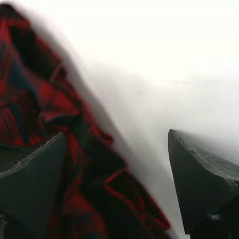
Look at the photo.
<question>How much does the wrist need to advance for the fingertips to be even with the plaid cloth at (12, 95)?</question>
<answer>around 3.0 cm</answer>
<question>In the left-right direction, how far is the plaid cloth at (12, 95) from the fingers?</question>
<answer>7.8 cm to the left</answer>
